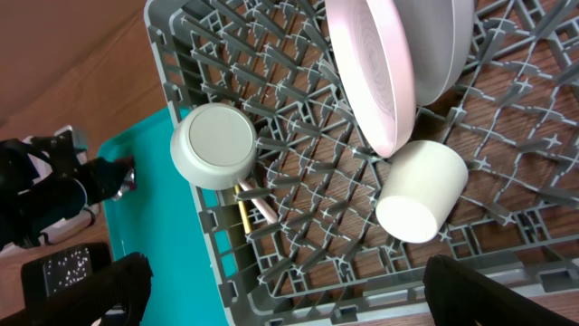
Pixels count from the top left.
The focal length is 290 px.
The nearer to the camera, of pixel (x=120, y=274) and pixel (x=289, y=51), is pixel (x=120, y=274).
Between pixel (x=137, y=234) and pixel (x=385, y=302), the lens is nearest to pixel (x=385, y=302).
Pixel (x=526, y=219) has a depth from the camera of 30.9 cm.
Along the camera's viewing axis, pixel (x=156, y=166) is 55.4 cm out.
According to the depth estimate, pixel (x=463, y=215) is 33.6 cm from the camera.
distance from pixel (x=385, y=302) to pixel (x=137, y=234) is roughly 48.1 cm
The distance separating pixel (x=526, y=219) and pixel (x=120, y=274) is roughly 37.9 cm.
